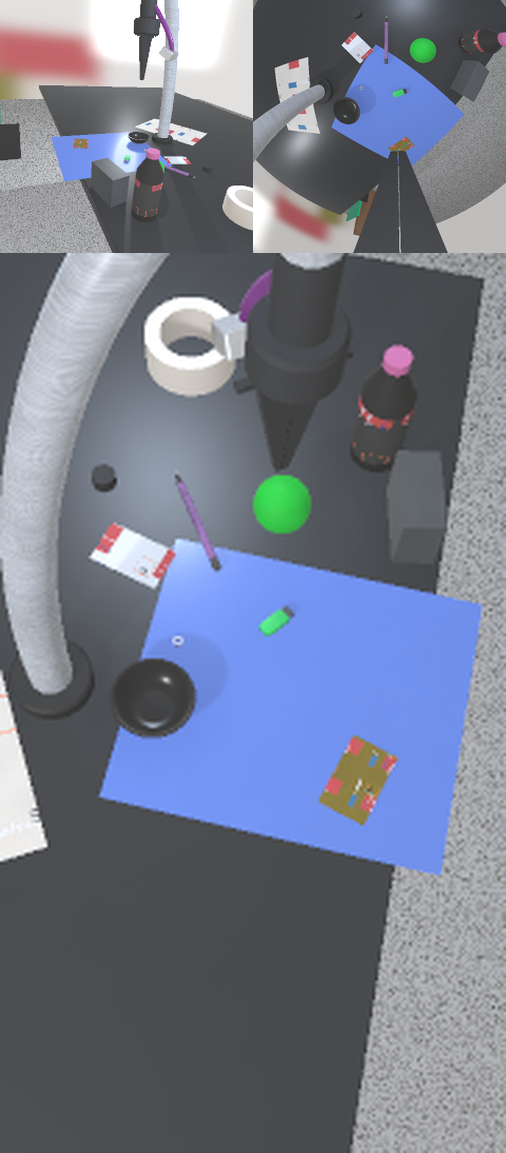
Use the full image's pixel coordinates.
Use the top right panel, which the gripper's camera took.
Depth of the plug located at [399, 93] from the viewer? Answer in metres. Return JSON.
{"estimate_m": 0.33}
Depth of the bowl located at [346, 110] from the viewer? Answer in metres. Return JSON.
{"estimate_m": 0.39}
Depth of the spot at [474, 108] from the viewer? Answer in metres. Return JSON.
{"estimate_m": 1.16}
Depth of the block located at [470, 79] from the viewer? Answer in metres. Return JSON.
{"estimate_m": 0.22}
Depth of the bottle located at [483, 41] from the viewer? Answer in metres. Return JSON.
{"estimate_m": 0.14}
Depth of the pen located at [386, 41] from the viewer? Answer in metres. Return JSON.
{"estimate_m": 0.27}
